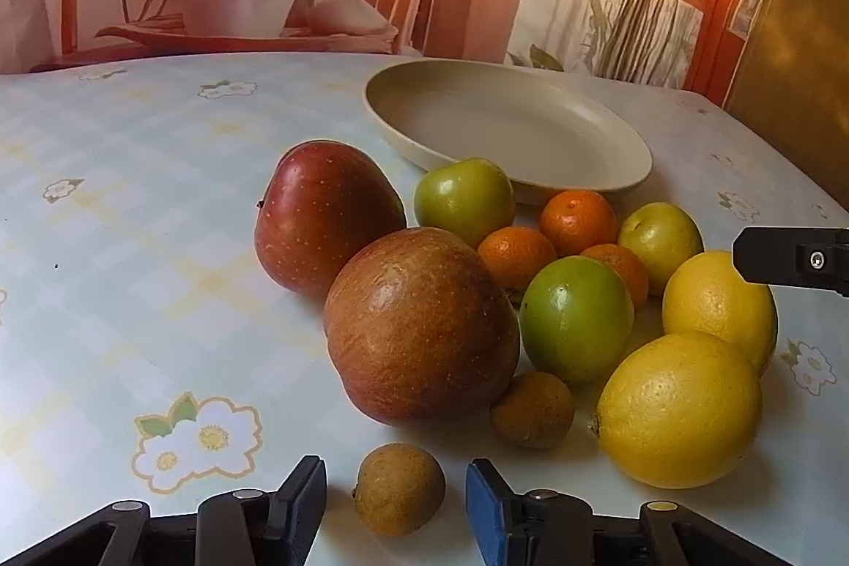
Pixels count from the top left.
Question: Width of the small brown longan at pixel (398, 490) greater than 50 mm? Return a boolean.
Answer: False

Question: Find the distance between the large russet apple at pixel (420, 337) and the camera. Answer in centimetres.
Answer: It's about 13.9 cm away.

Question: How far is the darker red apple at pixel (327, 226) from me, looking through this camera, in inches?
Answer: The depth is 7.1 in.

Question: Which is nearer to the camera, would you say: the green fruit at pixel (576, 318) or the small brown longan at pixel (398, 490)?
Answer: It's the small brown longan.

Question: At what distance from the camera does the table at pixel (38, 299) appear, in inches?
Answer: I'd say 8.0 in.

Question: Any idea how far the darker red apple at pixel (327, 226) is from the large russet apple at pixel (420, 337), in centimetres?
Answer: It comes to 6.1 cm.

